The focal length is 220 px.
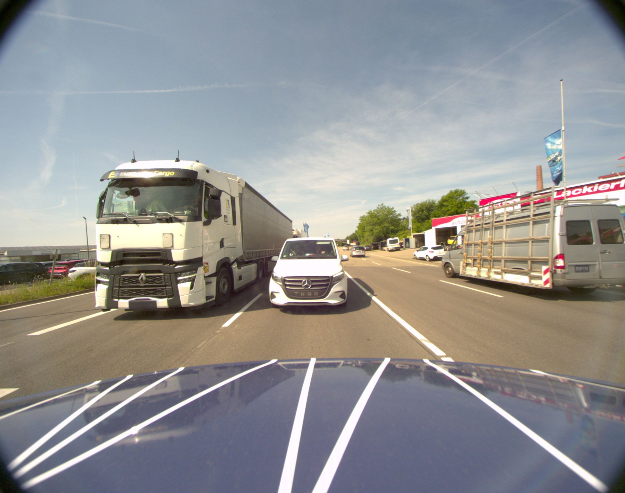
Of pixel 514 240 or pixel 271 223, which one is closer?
pixel 514 240

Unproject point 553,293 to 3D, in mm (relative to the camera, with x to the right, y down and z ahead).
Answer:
(6073, 1133, 5564)

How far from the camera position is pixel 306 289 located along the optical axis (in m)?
4.84

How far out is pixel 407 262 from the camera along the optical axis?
71.0 feet

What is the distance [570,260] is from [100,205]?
10889mm

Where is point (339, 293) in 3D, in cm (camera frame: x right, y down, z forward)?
(60, 103, 505)

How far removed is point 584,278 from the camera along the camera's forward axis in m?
5.00

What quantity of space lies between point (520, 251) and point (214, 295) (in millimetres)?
8710

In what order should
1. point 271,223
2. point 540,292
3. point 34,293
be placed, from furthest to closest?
point 271,223 → point 34,293 → point 540,292

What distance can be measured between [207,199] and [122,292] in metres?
2.68

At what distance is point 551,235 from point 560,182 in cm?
1589

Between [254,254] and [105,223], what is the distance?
4.75 m

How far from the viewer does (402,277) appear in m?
11.4

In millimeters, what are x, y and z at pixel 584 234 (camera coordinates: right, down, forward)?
(6168, -330, 5007)

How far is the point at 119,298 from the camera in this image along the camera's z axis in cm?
465

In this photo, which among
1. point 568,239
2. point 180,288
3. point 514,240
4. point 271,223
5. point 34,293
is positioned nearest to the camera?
point 180,288

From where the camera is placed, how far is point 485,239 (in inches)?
303

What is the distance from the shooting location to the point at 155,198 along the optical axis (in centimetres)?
608

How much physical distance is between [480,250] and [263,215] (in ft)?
29.7

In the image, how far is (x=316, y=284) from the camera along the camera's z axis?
4.91m

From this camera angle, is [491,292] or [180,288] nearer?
[180,288]

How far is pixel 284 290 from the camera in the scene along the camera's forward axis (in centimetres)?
487

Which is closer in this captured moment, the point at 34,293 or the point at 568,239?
the point at 568,239
